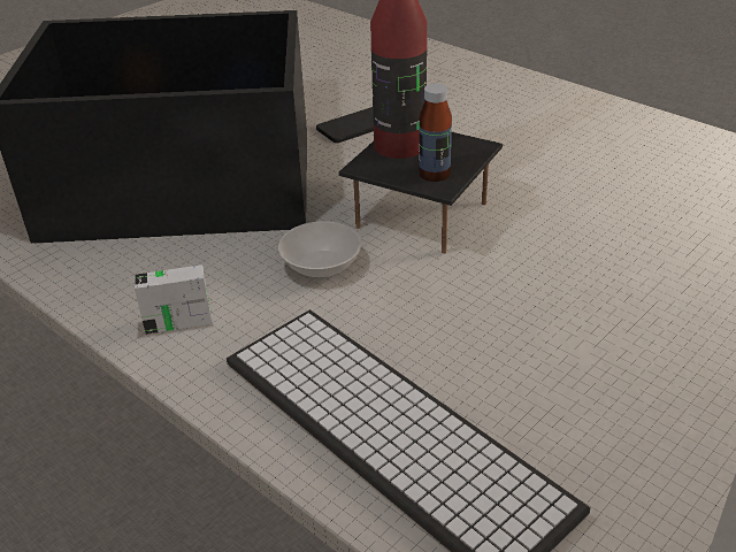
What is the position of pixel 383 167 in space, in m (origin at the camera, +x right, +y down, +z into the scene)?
(0.022, -0.153, 1.209)

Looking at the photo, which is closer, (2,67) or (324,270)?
(324,270)

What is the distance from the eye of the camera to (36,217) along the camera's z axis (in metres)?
1.237

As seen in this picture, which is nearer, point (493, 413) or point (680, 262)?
point (493, 413)

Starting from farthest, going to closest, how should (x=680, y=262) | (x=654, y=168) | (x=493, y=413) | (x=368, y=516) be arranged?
(x=654, y=168)
(x=680, y=262)
(x=493, y=413)
(x=368, y=516)

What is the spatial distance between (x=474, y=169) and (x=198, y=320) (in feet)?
1.409

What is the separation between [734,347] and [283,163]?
0.637m

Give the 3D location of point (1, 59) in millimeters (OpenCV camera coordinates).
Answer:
(-765, -453, 1813)

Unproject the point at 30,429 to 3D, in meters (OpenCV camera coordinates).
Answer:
(-0.868, 0.395, 2.232)

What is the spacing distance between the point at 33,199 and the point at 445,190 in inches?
22.73

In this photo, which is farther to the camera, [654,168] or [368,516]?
[654,168]

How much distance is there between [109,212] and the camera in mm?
1237

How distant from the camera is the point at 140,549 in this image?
1930 mm

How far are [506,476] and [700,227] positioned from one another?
1.895 feet

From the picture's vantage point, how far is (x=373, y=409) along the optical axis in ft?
3.131

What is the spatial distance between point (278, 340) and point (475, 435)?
0.274m

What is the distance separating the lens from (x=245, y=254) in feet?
4.014

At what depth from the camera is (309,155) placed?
144.6 centimetres

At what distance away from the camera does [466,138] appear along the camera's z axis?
127.0 centimetres

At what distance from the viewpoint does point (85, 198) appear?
1.222 m

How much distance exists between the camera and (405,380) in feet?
3.249

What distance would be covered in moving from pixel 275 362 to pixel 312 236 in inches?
10.24

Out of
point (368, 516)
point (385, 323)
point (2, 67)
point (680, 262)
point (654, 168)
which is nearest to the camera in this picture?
point (368, 516)
